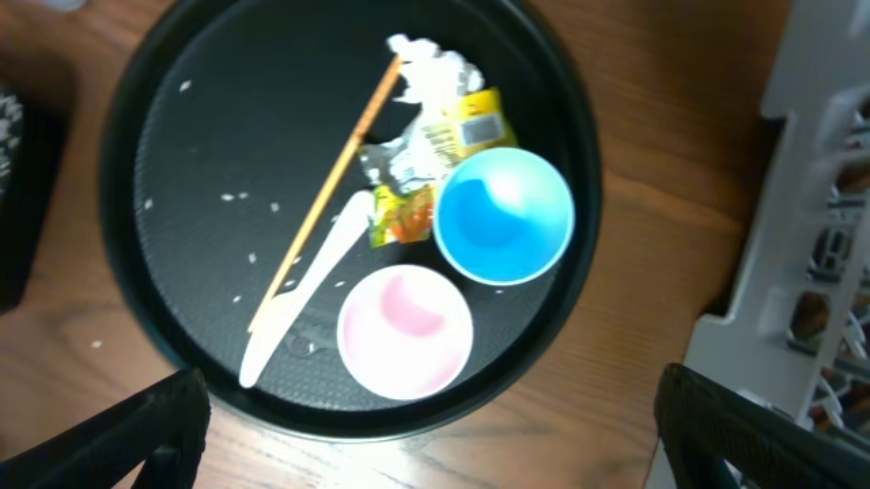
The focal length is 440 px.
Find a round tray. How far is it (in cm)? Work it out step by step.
Position in the image: (254, 72)
Edges: (102, 220), (598, 220)
Size in pixels = 598 - 102 = 496 px
True size ~ 36.0 cm
Depth = focal length * true size / size in pixels = 440 * 36.0 / 496 = 31.9 cm
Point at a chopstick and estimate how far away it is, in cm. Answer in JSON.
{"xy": [385, 87], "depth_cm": 32.4}
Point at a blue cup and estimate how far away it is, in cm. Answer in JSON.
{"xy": [503, 226], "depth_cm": 31.5}
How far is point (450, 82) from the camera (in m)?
0.289
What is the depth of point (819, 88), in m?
0.274
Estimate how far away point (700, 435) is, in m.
0.080
